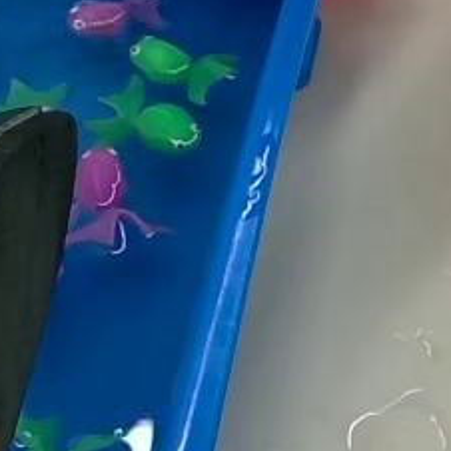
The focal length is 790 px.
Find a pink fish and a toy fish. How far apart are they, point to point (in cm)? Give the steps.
Pink fish: at (94, 18), depth ≈ 26.7 cm
Toy fish: at (166, 64), depth ≈ 25.5 cm
Difference across the image ≈ 3.2 cm
Depth difference = 26.7 − 25.5 = 1.2 cm
Straight-line distance = √(difference across the image² + depth difference²) = √(3.2² + 1.2²) = 3.4 cm
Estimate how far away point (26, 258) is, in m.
0.08
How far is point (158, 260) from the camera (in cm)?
22.2
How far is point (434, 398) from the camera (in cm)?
21.5
